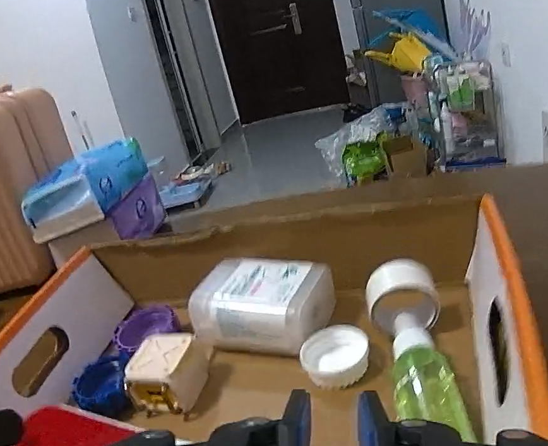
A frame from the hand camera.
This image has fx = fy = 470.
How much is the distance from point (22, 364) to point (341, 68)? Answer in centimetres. I get 453 cm.
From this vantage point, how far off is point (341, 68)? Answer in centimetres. It's about 444 cm away.
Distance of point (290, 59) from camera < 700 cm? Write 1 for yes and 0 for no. 1
